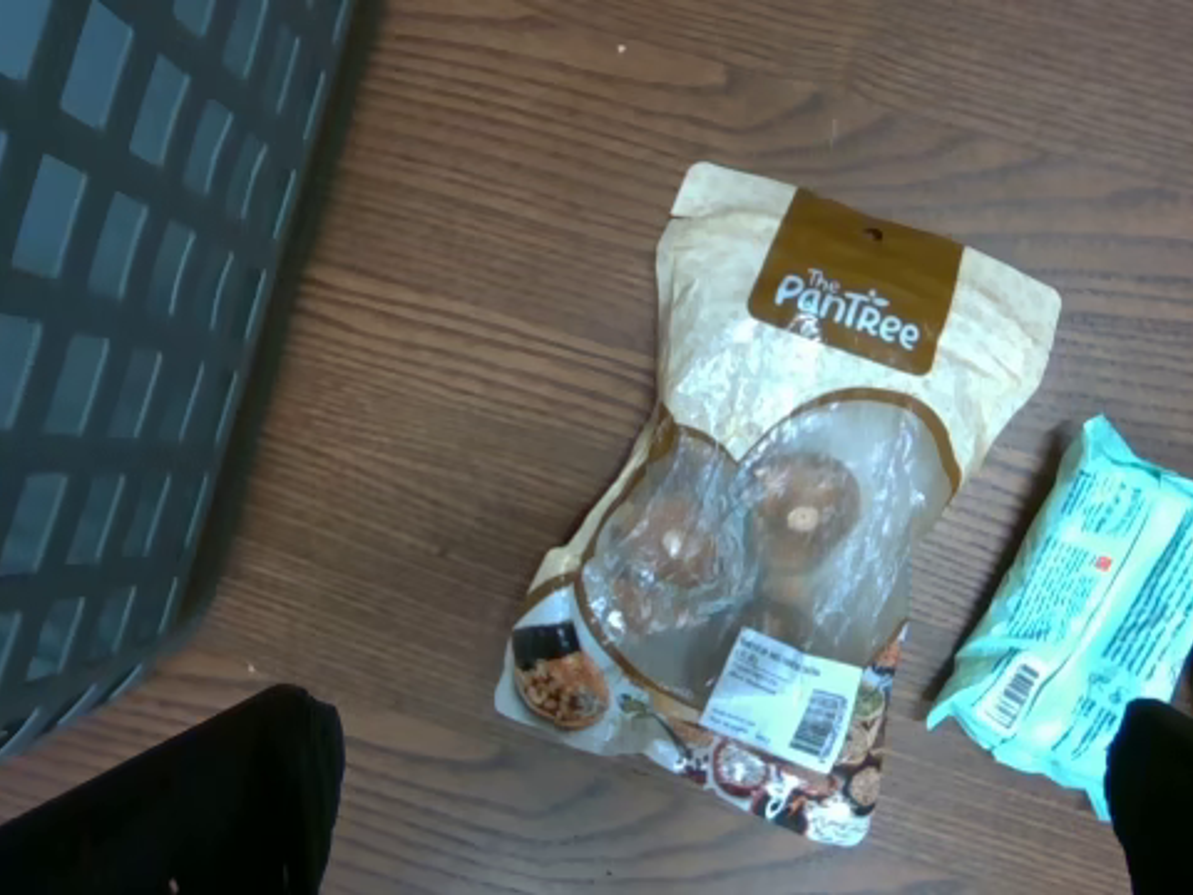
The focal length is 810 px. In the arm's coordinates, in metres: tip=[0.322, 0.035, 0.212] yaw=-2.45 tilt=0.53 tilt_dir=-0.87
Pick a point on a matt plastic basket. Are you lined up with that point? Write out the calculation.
Matt plastic basket: pixel (68, 324)
Going straight down, the gripper lands at: (714, 587)
Offset right in the picture ≈ -0.153 m
Offset up in the picture ≈ 0.069 m
Picture right, in the arm's axes = (cos(yaw), sin(yaw)) = (cos(-2.45), sin(-2.45)) = (-0.770, -0.638)
Picture up, in the arm's axes = (-sin(yaw), cos(yaw)) = (0.638, -0.770)
Move = offset right · picture right + offset up · picture up = -0.153 · (-0.770, -0.638) + 0.069 · (0.638, -0.770) = (0.162, 0.044) m
Target = tip + move = (0.322, 0.035) + (0.162, 0.044) = (0.484, 0.079) m
Distance to move = √(0.162² + 0.044²) = 0.168 m
Lined up (within 0.02 m)? 0.168 ≥ 0.02, so no
